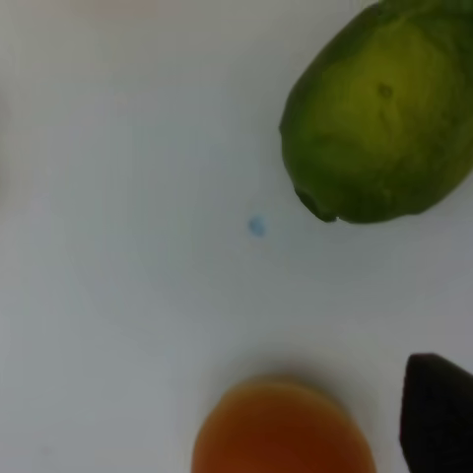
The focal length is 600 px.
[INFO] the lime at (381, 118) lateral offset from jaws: 7 cm to the right
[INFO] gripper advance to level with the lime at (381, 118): 8 cm
